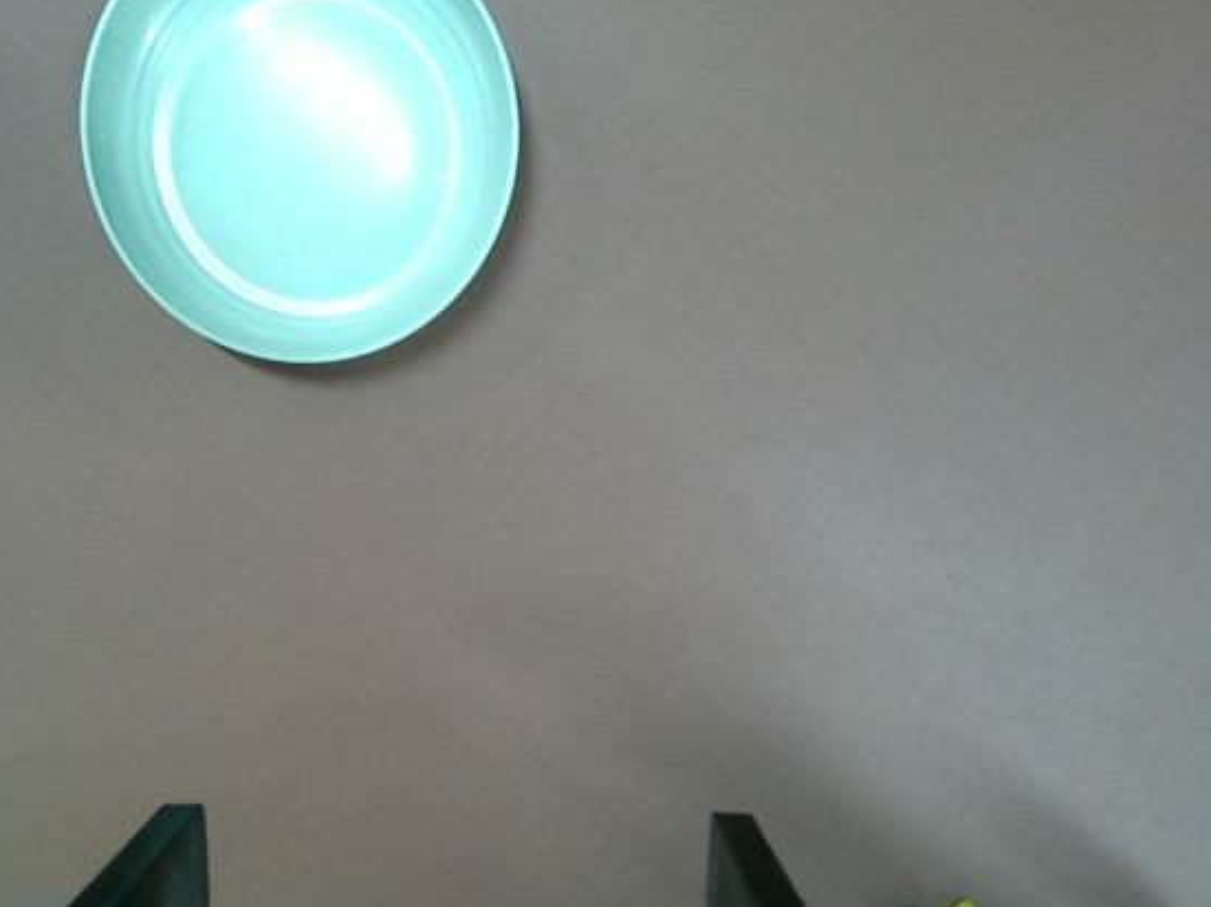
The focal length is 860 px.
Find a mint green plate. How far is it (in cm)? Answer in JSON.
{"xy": [302, 153], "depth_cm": 39.9}
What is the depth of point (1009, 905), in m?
0.469
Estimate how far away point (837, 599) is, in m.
0.438
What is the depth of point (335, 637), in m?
0.452
